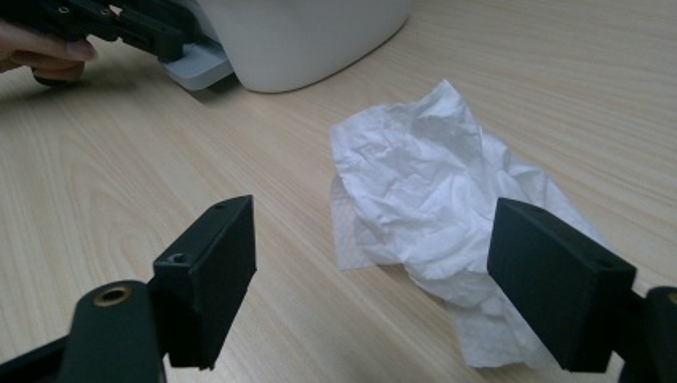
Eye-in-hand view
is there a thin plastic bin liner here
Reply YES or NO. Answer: NO.
